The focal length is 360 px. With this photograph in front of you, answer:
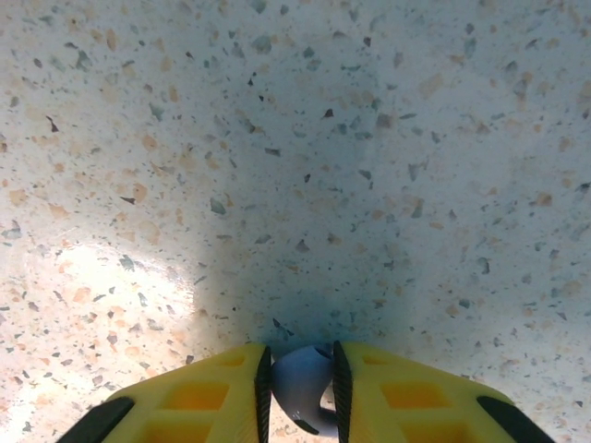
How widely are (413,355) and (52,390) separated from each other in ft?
0.318

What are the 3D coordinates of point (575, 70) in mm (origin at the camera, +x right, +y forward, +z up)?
(57, 73, 31)

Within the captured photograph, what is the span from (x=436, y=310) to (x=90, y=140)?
0.291ft

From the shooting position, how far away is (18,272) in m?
0.087

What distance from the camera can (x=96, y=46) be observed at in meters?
0.072

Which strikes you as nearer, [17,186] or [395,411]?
[395,411]

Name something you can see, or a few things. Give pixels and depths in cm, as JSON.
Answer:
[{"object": "lavender earbud", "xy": [297, 379], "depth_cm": 8.7}]

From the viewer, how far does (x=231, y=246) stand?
84 mm

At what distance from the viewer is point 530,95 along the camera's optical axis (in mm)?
74

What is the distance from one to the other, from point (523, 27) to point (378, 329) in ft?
0.238

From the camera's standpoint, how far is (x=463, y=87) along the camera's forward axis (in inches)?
2.90

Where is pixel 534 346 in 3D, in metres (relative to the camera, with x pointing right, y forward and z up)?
(0.061, 0.092, -0.031)

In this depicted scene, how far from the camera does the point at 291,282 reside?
0.285ft

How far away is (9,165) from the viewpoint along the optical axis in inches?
3.11

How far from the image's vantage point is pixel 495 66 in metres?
0.072

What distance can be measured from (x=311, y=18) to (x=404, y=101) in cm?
2.5
